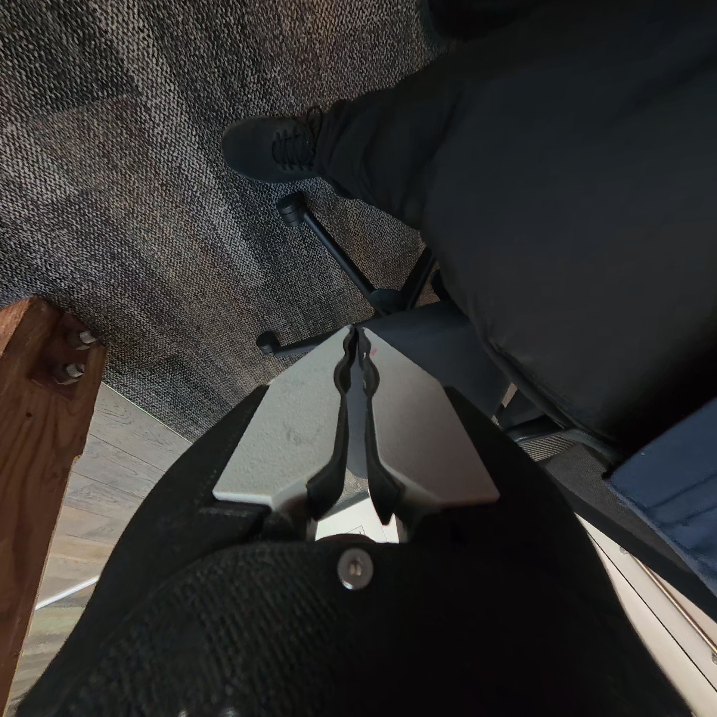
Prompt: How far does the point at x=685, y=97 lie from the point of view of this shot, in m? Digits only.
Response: 0.125

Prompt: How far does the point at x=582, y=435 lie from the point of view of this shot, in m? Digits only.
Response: 0.183

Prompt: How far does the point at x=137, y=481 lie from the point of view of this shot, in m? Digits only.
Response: 1.149

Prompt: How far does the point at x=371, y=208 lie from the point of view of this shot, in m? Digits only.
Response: 0.773

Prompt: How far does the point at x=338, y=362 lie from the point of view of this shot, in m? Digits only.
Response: 0.106

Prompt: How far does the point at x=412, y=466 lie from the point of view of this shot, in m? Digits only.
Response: 0.071

